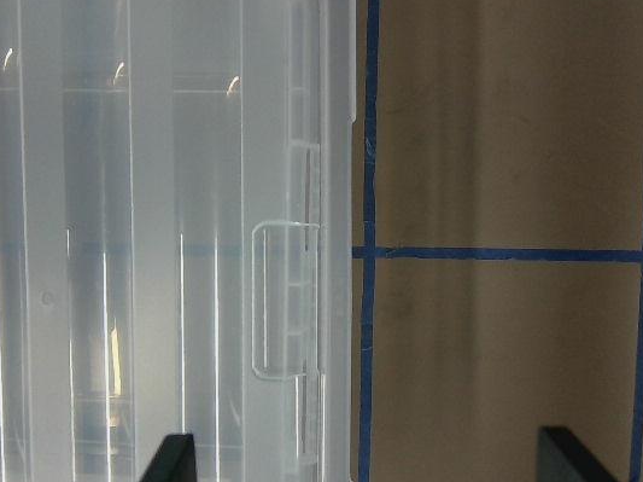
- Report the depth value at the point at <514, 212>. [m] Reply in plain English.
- Somewhere near 0.483 m.
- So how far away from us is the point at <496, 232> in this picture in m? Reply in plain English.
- Maybe 0.485 m.
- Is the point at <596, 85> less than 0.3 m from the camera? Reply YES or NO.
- NO.
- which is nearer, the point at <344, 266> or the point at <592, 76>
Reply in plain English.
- The point at <344, 266>, by the look of it.
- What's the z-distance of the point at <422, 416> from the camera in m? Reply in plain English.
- Around 0.495 m.
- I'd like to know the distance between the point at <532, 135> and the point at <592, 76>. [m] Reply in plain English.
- Somewhere around 0.071 m.
